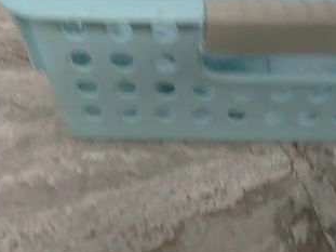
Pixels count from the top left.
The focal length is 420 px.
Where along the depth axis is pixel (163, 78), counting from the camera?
The distance between the lens and pixel (163, 78) is 153 millimeters.
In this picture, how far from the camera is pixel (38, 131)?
In camera coordinates, pixel (38, 131) has a depth of 196 millimeters.
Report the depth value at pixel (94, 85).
As far as I can tell, pixel (94, 85) is 160 millimeters from the camera.
